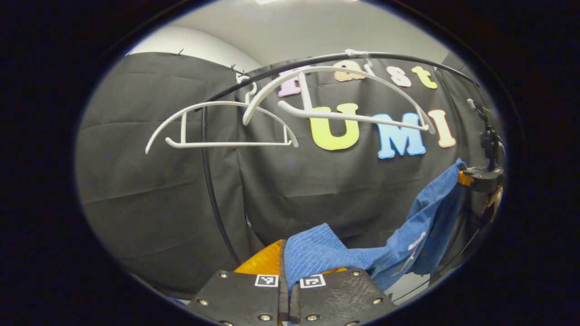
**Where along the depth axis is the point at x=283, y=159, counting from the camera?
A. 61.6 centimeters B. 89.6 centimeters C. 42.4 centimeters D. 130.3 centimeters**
B.

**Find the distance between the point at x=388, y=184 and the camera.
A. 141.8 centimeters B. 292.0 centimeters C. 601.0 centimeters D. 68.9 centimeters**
D.

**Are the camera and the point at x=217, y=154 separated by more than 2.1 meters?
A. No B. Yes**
A.

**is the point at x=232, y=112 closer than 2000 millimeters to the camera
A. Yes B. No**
A.

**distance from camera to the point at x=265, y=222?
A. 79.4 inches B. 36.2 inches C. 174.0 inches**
B.

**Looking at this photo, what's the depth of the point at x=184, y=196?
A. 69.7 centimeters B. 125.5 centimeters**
A.

